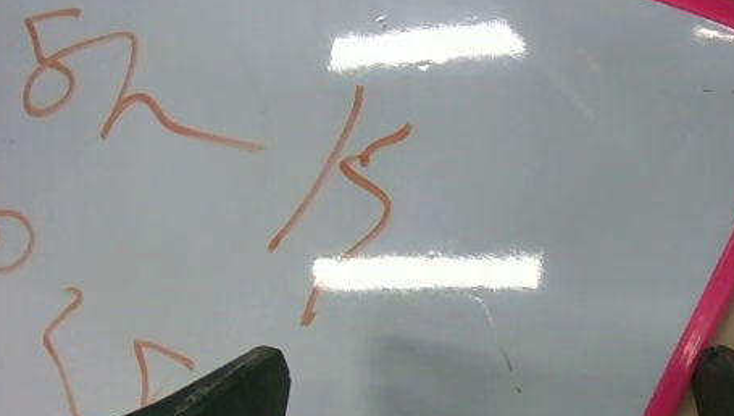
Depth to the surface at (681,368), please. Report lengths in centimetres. It's roughly 14.0 cm from the lens.
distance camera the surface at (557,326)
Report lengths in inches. Roughly 6.0 in from the viewpoint.
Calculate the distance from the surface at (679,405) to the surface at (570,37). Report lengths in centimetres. roughly 8.6 cm
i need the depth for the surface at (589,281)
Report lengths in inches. Somewhere near 5.9 in.
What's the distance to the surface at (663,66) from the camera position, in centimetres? The surface at (663,66) sits about 14.8 cm away.
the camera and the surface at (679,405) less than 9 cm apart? No.
